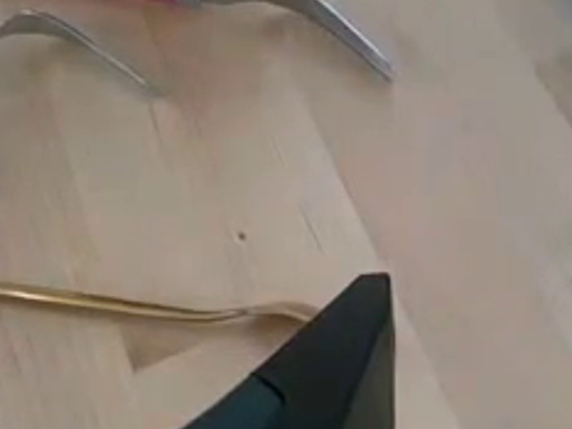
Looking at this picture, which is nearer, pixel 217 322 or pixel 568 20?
pixel 217 322

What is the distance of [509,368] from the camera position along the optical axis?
0.27 metres

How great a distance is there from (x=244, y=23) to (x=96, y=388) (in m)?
0.16

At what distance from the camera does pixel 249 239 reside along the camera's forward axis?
12.04 inches

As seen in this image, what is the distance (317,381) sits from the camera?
73 mm

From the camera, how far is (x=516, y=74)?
0.32 m

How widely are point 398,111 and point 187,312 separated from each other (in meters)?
0.11

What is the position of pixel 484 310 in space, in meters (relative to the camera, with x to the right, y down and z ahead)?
(0.072, 0.034, 0.281)

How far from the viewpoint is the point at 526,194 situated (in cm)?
29.7

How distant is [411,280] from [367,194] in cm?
3.9

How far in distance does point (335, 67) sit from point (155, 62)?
0.248 ft

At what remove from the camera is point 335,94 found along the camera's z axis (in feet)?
1.07

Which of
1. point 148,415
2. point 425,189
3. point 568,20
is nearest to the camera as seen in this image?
point 148,415

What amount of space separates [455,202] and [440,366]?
0.06m

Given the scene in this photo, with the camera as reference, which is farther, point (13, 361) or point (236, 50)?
point (236, 50)

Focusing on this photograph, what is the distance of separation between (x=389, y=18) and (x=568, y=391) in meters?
0.17

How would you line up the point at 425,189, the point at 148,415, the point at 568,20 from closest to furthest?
the point at 148,415
the point at 425,189
the point at 568,20

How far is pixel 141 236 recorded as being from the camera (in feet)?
1.02

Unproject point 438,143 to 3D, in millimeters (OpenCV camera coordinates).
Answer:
(61, -28, 311)

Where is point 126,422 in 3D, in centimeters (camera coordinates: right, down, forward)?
(-5.2, 7.0, 28.3)

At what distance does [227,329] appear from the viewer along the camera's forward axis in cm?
29.2

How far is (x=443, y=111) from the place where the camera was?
31.7 cm
